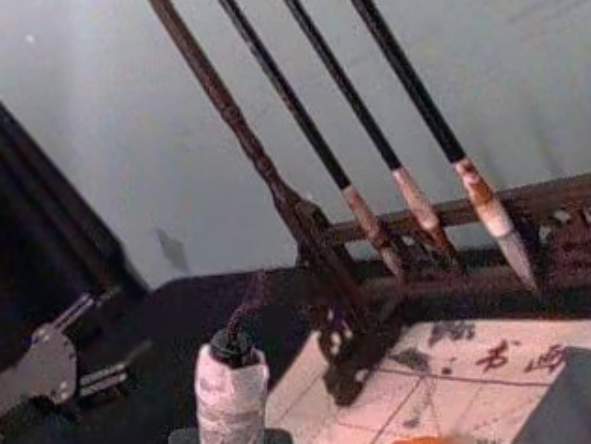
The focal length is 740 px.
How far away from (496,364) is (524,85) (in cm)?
17.5

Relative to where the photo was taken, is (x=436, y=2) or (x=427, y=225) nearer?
(x=427, y=225)

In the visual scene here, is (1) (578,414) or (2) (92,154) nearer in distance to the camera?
(1) (578,414)

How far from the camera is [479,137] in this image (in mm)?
532

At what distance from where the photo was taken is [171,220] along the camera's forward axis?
0.930 metres

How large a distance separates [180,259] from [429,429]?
1.946 ft

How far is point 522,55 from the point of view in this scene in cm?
47.2

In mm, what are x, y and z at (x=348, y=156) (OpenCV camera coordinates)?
(43, -55, 627)

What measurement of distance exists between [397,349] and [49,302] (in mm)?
677

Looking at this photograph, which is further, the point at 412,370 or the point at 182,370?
the point at 182,370

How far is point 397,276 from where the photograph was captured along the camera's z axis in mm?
456

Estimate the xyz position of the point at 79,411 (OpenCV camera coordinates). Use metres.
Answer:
(-0.149, 0.131, 0.494)

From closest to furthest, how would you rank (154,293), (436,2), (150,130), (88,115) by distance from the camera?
(436,2)
(150,130)
(88,115)
(154,293)

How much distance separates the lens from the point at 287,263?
818 mm

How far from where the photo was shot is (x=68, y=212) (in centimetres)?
105.1

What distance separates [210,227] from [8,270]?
0.349 meters

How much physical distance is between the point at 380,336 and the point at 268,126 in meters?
0.238

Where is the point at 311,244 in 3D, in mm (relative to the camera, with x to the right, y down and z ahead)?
(9, 15, 497)

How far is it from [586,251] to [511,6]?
16.1 centimetres

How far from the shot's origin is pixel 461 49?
1.625 feet

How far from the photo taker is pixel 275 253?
0.821 meters

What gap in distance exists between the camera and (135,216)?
991mm

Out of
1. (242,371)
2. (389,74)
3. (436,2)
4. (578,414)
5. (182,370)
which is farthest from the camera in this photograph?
(182,370)
